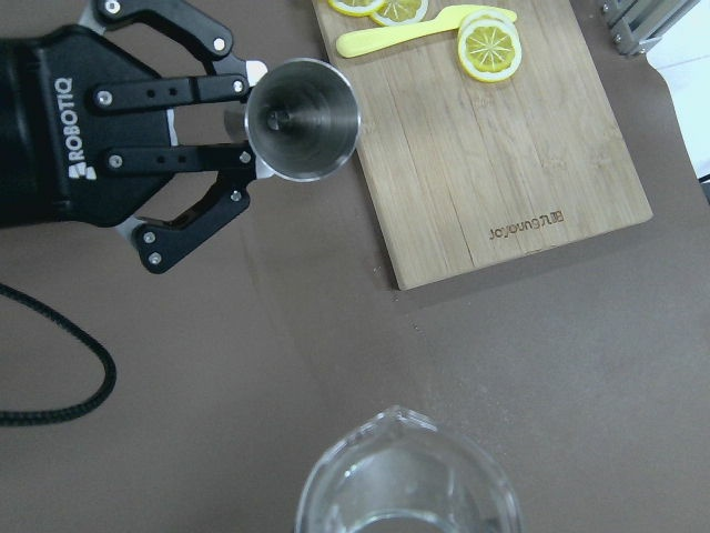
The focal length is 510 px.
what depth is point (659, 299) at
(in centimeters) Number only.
46.3

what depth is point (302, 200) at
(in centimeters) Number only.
44.3

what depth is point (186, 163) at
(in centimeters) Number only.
22.6

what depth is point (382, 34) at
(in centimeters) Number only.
45.1

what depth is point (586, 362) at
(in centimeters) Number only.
44.5

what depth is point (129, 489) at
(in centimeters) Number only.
38.7

